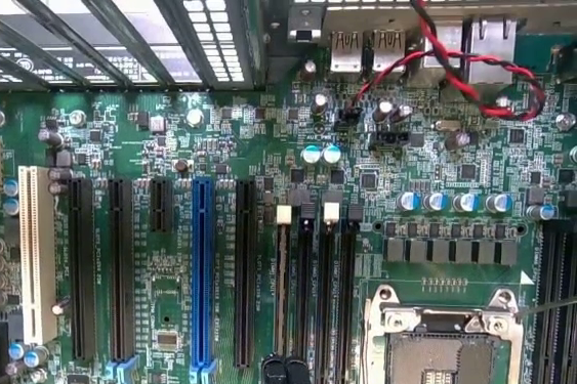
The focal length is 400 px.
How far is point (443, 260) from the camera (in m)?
0.186
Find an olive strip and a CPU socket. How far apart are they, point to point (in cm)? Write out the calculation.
Olive strip: at (283, 286), depth ≈ 19.4 cm
CPU socket: at (440, 375), depth ≈ 19.6 cm
Offset in the image plane ≈ 8.9 cm
Depth offset = 19.6 - 19.4 = 0.2 cm
Distance = √(offset in the image plane² + depth offset²) = √(8.9² + 0.2²) = 8.9 cm
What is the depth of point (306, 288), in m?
0.195
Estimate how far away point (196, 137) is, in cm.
19.5
